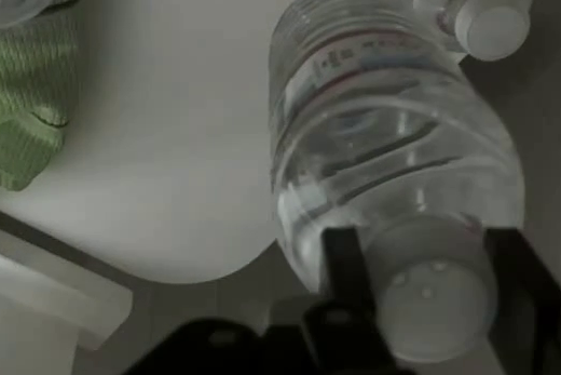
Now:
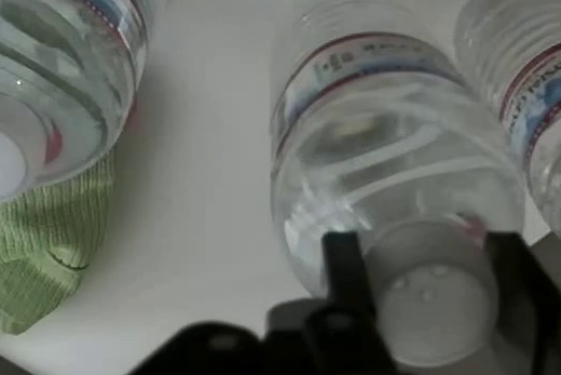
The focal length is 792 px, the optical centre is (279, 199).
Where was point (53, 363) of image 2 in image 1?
[54, 219]
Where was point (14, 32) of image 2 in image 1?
out of view
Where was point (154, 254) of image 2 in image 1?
[126, 113]
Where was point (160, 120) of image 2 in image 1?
out of view
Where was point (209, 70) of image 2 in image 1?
out of view
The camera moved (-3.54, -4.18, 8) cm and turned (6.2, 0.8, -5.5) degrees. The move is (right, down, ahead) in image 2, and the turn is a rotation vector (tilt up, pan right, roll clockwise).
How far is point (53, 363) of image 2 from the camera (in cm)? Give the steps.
Match in image 1: (54, 219)
Lens distortion: small
With the camera's turn undone = (54, 219) rotated by (-6.2, -0.8, 5.5) degrees = (35, 283)
Disparity in y = 283 - 363 = -80 px
Pixels from centre = 283 - 199 = 84 px
Depth = (focal length * move down - pixels from centre * move ahead) / disparity = (792 * (-4.18) - 84 * 8) / (-80) = (-3310.56 - 672) / (-80) = -3982.56 / (-80) = 49.8 cm
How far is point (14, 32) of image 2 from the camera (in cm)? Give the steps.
Match in image 1: out of view, so can't triangulate
Depth ~ 22.1 cm
